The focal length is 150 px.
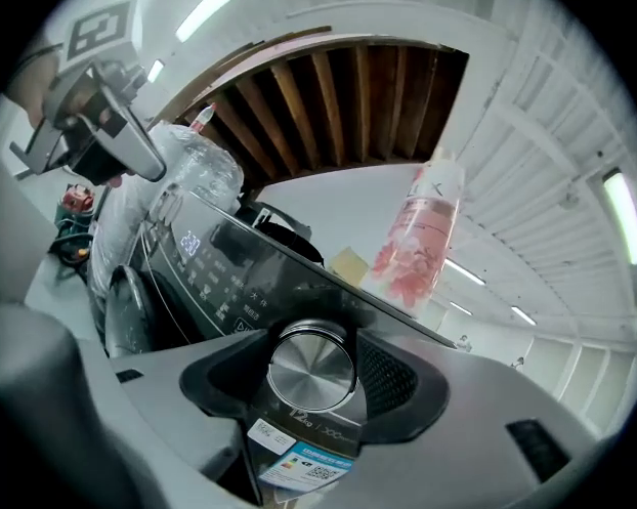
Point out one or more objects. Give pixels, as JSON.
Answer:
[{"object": "dial", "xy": [310, 369]}]

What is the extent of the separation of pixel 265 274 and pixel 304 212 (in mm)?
1683

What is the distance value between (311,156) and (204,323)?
1.755m

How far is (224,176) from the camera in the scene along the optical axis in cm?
66.0

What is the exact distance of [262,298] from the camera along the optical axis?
118mm

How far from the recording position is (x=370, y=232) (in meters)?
1.560

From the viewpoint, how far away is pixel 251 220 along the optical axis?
1.190 metres

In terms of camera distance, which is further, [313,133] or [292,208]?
[292,208]

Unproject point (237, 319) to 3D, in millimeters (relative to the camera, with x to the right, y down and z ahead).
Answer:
(-69, 55, 116)

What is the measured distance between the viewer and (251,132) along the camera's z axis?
3.884 ft

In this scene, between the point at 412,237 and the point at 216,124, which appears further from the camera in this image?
the point at 216,124

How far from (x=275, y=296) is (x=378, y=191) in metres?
1.775

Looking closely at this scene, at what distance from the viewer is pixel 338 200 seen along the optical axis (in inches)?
65.17

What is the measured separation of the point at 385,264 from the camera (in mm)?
132

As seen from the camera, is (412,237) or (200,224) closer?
(412,237)

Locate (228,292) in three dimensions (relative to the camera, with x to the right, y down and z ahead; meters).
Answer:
(-0.079, 0.034, 0.123)

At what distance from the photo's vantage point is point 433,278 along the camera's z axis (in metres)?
0.113

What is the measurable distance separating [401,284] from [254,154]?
1801 mm
